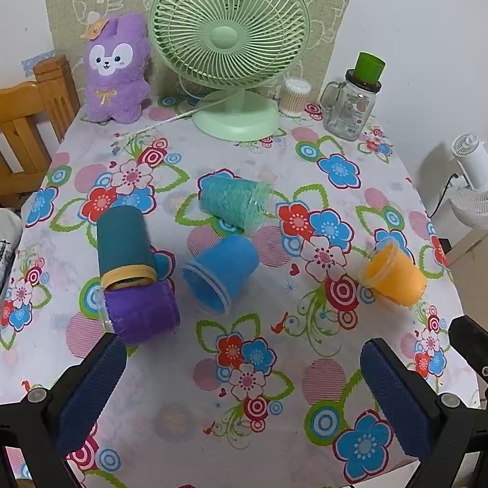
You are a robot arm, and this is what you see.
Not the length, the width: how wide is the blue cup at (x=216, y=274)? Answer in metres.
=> 0.058 m
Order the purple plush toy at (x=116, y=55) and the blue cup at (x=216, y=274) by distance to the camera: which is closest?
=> The blue cup
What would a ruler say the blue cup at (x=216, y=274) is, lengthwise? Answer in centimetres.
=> 9.4 cm
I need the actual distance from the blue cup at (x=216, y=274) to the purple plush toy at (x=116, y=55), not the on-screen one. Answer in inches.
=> 17.4 in
